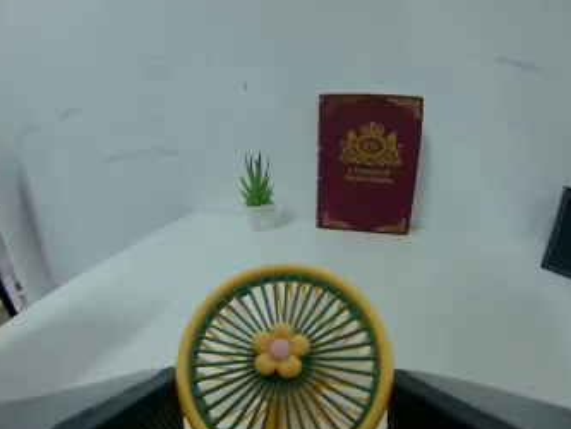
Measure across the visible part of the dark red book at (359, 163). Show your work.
Actual span ≈ 15.2 cm
Endpoints: (320, 163), (417, 165)
Apparent span = sqrt((417 - 320)^2 + (165 - 163)^2) = 97 px
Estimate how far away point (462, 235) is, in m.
0.40
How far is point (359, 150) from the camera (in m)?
0.38
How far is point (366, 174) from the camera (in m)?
0.39
